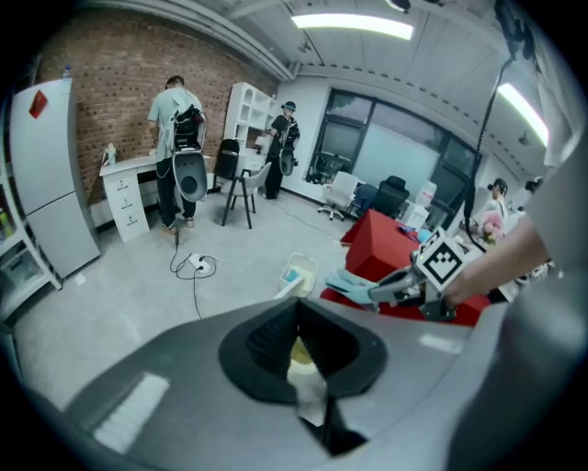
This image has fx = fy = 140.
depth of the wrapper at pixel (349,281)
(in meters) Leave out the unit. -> 0.31
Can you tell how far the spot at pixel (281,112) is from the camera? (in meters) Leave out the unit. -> 2.47
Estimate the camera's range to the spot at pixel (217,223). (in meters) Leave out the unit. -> 1.58
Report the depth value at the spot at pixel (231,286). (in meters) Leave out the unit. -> 0.98
